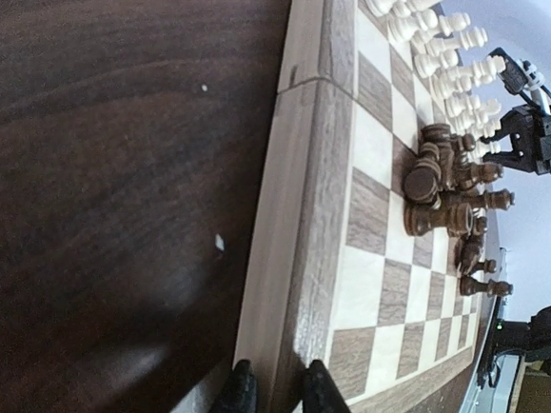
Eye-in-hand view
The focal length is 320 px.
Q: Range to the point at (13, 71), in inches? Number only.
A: 2.4
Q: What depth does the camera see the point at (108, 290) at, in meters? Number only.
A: 0.078
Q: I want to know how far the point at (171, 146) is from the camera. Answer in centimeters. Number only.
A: 9.5
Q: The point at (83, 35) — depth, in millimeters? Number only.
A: 75
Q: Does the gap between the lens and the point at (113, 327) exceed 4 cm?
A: Yep
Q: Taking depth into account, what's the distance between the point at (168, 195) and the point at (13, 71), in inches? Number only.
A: 2.4
